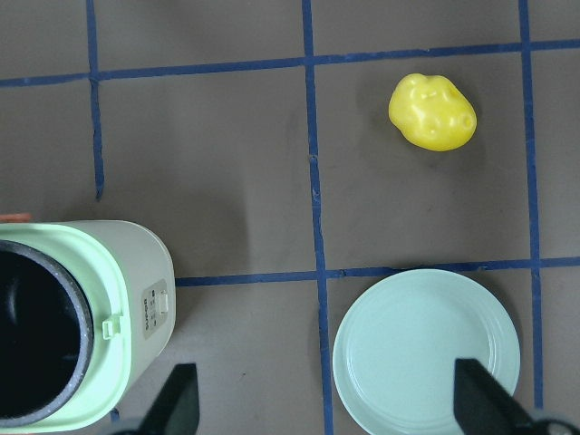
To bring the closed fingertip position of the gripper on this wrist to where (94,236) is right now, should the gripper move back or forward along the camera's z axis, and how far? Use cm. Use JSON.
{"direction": "forward", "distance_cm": 16.7}

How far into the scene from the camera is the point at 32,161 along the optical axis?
0.48 metres

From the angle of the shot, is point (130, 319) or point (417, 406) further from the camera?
point (417, 406)

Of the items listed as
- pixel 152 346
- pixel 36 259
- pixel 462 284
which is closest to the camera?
pixel 36 259

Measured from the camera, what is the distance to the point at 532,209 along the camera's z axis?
0.47 m

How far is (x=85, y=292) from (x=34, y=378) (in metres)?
0.12

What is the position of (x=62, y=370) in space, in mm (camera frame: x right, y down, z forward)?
(-214, 143, 384)

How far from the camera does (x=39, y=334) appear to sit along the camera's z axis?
0.41m

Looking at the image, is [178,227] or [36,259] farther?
[178,227]

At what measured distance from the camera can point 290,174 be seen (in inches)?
18.67

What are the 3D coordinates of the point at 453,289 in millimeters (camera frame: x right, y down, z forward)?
(173, 82, 459)

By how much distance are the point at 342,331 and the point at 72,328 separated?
283 millimetres

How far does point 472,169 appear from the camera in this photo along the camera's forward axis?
18.45 inches

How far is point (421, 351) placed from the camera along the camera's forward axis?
472mm

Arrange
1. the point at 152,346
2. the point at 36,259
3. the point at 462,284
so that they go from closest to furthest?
1. the point at 36,259
2. the point at 152,346
3. the point at 462,284

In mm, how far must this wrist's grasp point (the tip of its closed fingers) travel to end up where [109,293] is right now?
229

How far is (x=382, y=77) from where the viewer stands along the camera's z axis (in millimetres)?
467

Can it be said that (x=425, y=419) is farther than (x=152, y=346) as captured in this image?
Yes

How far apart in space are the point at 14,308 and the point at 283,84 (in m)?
0.36

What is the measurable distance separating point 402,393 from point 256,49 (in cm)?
42.2

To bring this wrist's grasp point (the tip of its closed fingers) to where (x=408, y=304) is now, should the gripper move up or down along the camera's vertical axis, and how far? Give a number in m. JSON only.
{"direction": "down", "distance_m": 0.040}

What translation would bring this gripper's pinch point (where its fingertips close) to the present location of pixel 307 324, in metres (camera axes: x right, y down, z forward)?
(0.003, 0.066, 0.321)

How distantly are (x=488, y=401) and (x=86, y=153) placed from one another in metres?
0.48

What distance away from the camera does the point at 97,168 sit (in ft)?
1.57

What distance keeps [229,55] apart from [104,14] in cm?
15.1

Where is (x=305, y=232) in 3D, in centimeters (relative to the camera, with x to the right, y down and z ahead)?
(1.2, 2.0, 47.6)

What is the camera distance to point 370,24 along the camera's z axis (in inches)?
18.34
